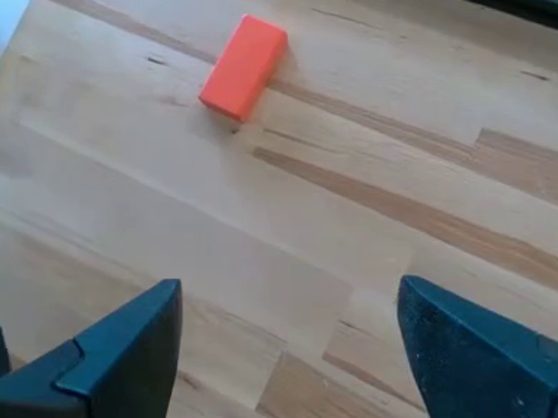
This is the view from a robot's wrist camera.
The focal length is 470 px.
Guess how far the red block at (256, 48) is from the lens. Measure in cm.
29 cm.
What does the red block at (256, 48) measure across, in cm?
3 cm.
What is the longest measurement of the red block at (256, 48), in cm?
6 cm.
